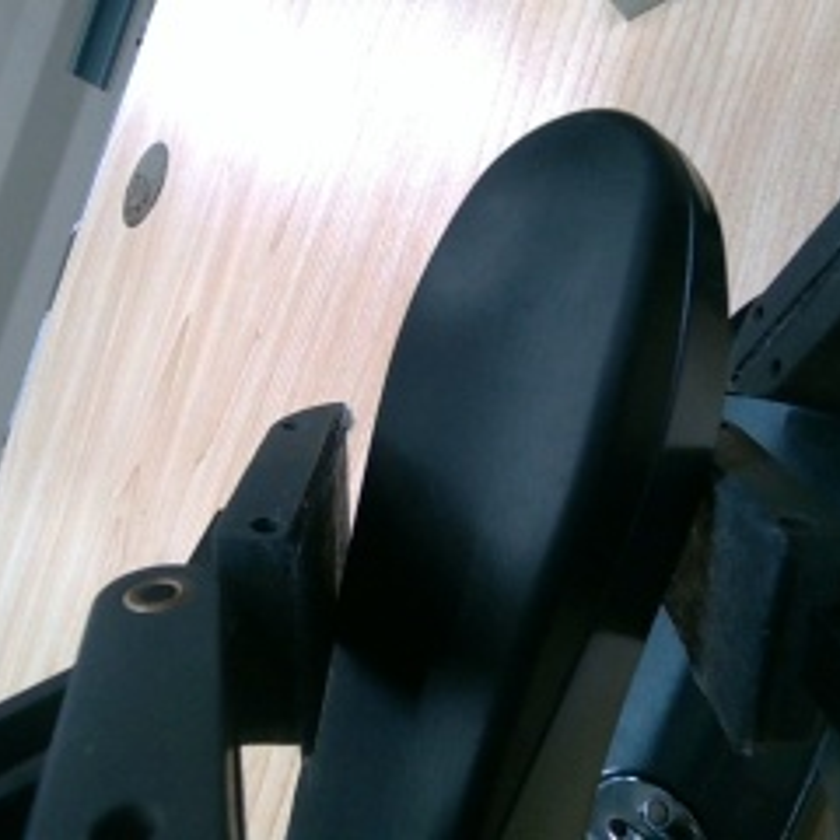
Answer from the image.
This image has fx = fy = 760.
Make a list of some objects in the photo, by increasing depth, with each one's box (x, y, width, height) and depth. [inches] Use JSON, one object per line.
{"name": "round metal part", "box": [122, 578, 67, 38], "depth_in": 3.1}
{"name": "round metal part", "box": [122, 144, 46, 84], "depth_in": 16.3}

